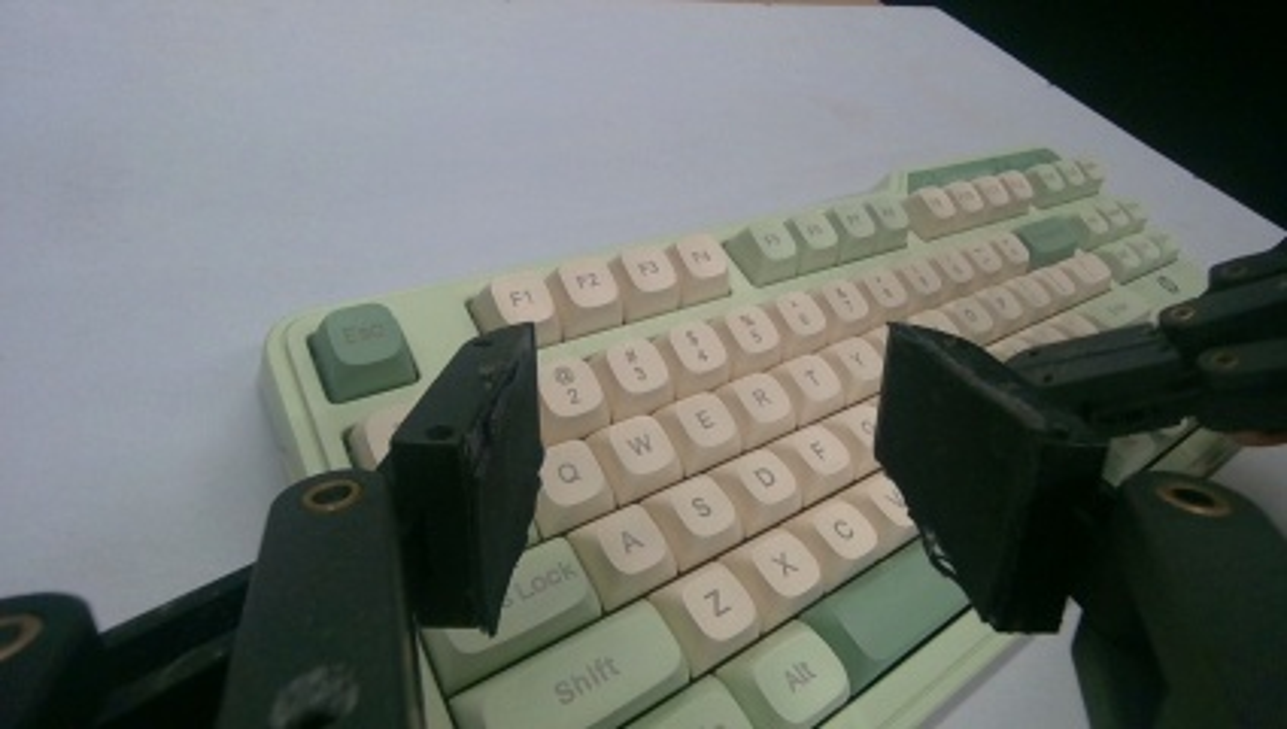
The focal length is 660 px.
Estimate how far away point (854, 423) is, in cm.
17.1
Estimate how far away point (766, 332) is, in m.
0.179
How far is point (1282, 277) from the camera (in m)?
0.167
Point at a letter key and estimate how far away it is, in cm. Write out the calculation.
Location: (714, 508)
Edge pixels: (677, 486), (715, 551)
Apparent size = √((715 − 677)² + (551 − 486)²) = 75 px
Real size ≈ 1.6 cm
Distance from the camera = focal length × real size ÷ apparent size = 660 × 1.6 ÷ 75 = 14.1 cm
